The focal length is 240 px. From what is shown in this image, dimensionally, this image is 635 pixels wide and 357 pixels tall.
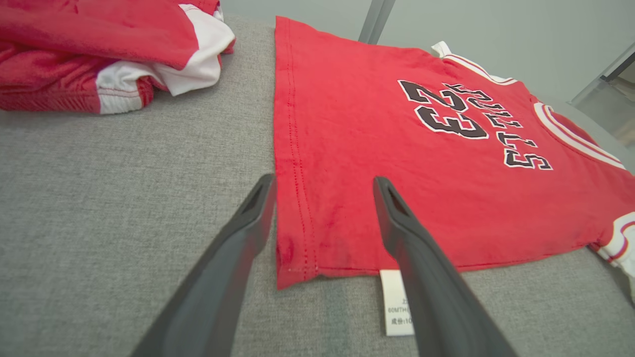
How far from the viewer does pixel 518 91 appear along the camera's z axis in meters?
0.365

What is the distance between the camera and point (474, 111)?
0.268 m

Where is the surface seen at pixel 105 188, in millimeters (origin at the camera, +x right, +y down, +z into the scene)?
(-110, 9, 123)

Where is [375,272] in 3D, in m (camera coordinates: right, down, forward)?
(0.031, 0.054, 0.128)

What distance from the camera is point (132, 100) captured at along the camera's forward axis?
147 mm

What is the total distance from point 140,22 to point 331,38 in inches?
8.37

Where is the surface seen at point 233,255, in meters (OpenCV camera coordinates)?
(-0.024, 0.024, 0.068)

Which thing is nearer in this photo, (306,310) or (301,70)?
(306,310)

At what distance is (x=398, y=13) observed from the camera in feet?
2.031

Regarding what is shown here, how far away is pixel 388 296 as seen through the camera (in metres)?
0.121

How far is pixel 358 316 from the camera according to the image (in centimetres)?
12.0

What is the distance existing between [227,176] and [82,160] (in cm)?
7.8

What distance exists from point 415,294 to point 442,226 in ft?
0.356

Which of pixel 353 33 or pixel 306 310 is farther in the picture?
pixel 353 33

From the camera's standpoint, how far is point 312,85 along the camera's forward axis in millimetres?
221

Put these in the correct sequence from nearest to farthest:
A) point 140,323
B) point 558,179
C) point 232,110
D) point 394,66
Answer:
1. point 140,323
2. point 232,110
3. point 558,179
4. point 394,66

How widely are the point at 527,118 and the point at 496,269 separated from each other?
9.94 inches

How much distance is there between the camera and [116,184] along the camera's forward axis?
0.125 m

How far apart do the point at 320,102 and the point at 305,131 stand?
42mm

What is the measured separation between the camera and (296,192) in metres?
0.144

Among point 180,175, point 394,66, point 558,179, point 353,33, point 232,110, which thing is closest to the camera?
point 180,175

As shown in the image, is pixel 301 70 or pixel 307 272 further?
pixel 301 70

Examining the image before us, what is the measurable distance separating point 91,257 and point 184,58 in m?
0.120
